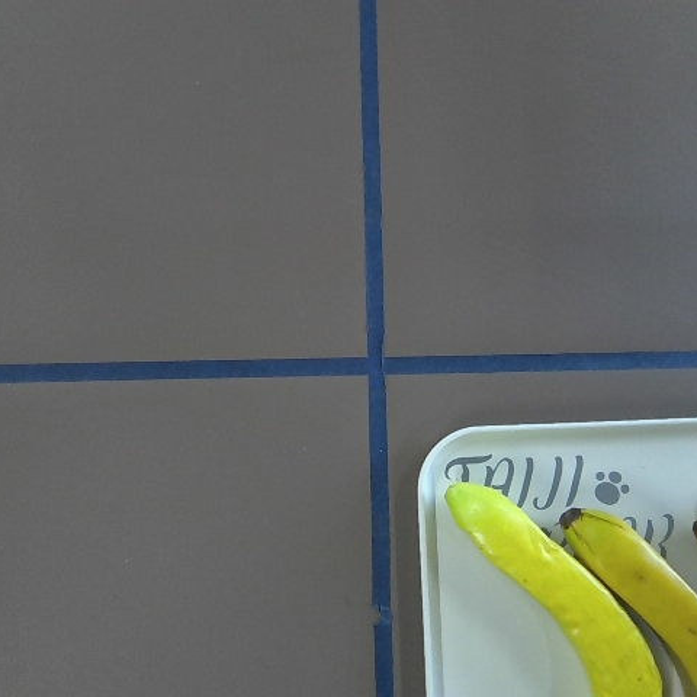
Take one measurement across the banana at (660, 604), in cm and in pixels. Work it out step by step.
Physical size ≈ 2.8 cm
Opposite edges: (645, 618), (685, 582)
Size in the image = √((685 − 645)² + (618 − 582)²) = 54 px
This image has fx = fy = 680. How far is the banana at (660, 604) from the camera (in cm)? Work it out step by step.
Depth = focal length × physical size / size in the image = 680 × 2.8 / 54 = 35.3 cm
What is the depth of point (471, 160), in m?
0.386
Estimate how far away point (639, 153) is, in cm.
39.3
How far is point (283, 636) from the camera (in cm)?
36.4
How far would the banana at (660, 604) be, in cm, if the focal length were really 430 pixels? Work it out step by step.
Depth = focal length × physical size / size in the image = 430 × 2.8 / 54 = 22.3 cm
